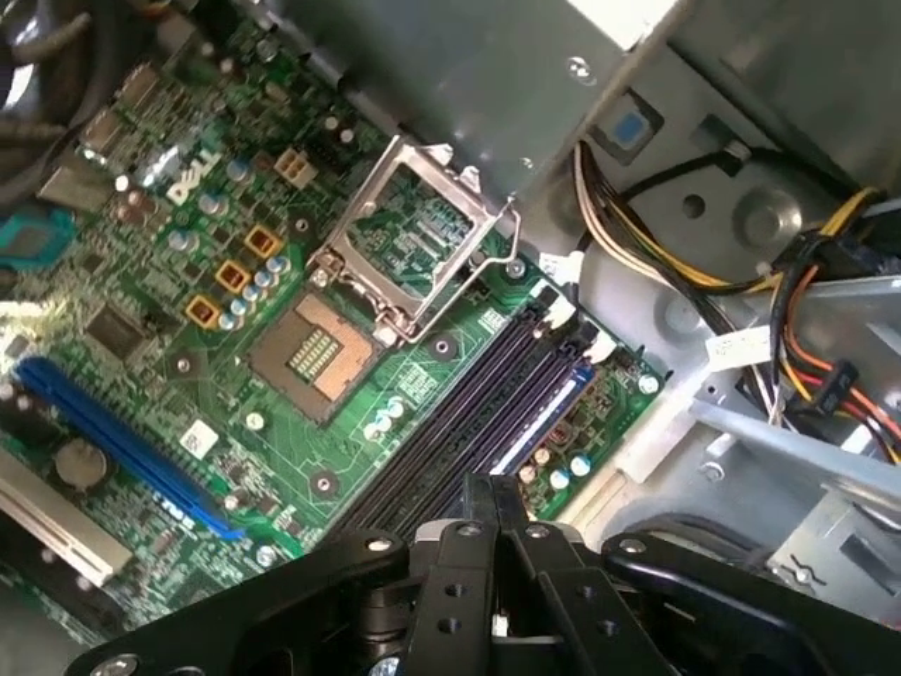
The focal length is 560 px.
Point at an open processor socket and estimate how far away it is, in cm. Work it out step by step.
Location: (330, 345)
Edge pixels: (275, 324), (354, 389)
Apparent span = √((354 - 275)² + (389 - 324)²) = 102 px
Actual span ≈ 4.1 cm
Depth = focal length · actual span / apparent span = 560 · 4.1 / 102 = 22.5 cm
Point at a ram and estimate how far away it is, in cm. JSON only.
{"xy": [546, 407], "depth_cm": 21.2}
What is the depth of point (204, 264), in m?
0.22
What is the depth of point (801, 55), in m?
0.19
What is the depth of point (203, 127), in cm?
22.2
